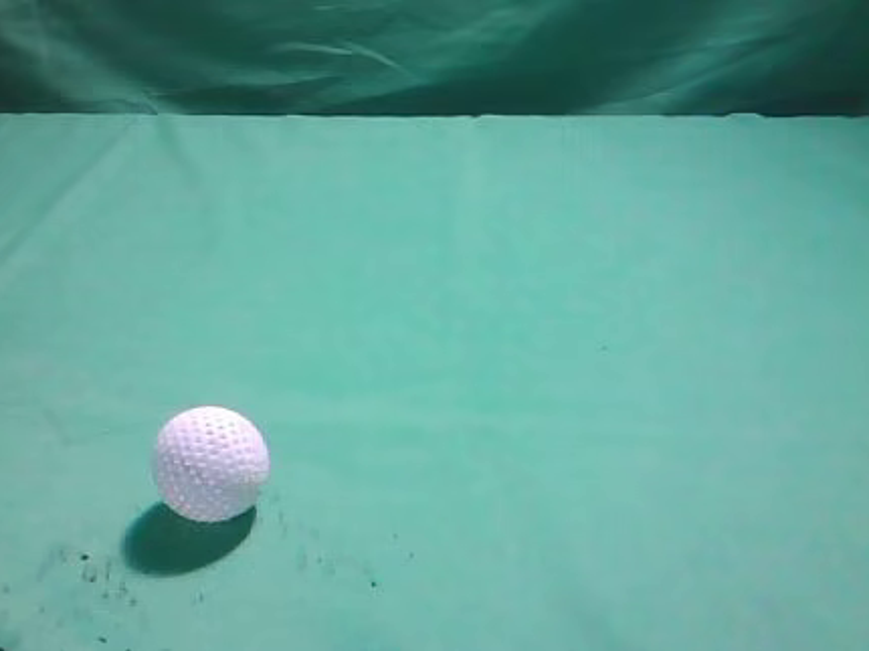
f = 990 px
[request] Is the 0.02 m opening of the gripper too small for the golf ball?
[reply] Yep
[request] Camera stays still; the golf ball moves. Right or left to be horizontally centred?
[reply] right
